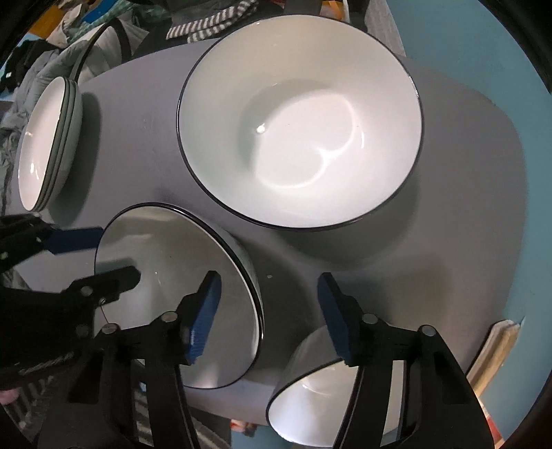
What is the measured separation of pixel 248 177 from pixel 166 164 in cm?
7.2

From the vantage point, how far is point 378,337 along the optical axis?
6.4 centimetres

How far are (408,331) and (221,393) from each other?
186 millimetres

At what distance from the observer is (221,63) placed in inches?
3.25

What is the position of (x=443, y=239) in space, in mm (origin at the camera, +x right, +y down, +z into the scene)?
(128, 10, 117)

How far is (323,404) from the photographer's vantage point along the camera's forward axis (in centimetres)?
14.3

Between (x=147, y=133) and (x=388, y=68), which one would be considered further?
(x=147, y=133)

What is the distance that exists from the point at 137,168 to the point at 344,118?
0.158 m

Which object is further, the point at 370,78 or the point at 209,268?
the point at 209,268

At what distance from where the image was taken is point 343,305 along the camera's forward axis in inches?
3.25

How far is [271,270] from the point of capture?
0.458ft

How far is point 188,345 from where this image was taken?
6.5cm

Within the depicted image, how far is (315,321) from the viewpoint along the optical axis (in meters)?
0.139

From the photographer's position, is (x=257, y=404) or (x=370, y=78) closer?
(x=370, y=78)

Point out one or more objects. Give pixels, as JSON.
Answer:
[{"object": "floor", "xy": [483, 41]}]

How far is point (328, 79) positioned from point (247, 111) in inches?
2.09

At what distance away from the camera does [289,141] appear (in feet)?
0.391

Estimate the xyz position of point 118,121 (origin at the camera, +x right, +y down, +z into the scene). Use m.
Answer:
(-0.139, -0.098, 0.147)
